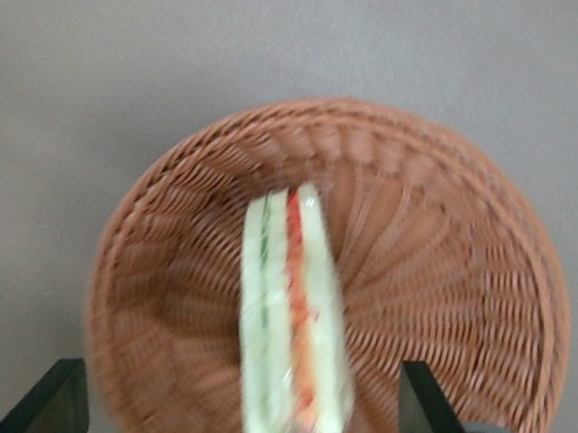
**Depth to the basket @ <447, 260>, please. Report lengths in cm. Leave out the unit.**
35.1

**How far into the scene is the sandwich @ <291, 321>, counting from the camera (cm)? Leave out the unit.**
28.2

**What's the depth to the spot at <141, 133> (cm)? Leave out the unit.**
36.4

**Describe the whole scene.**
A round brown woven basket sits on a plain grey surface, seen from above. Inside it is what looks like a sandwich, with pale layers and red and green filling showing. Dark gripper fingers are partly visible along the bottom of the view.

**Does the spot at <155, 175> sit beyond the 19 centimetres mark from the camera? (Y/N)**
Y.

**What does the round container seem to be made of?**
Woven wicker or a similar material

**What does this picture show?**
It shows what looks like a sandwich lying in a brown woven basket on a grey surface, with parts of a dark gripper at the bottom edge.

